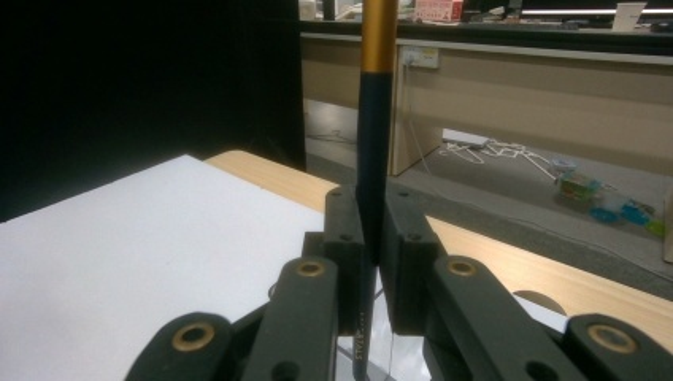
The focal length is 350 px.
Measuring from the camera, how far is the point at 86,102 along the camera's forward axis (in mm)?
766

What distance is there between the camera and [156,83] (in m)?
0.898

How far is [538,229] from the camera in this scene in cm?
141.9

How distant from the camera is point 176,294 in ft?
1.011

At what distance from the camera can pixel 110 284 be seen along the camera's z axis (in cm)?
32.0

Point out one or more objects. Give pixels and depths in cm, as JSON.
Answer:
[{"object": "shaft", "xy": [369, 159], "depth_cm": 9.0}]

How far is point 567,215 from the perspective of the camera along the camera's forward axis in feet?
4.910

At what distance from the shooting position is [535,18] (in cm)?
144.1

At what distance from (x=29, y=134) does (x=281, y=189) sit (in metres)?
0.587

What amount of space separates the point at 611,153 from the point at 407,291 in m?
1.445

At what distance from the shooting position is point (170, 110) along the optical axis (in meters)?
0.956

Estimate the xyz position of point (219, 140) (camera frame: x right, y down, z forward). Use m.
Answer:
(-0.379, -0.170, 1.133)

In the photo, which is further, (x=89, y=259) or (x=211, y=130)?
(x=211, y=130)

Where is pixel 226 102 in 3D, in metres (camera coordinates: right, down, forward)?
(-0.352, -0.290, 1.111)

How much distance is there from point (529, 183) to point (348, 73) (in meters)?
1.072

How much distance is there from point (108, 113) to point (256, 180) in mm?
536

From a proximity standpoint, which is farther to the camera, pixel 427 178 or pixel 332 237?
pixel 427 178

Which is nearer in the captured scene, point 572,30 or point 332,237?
point 332,237
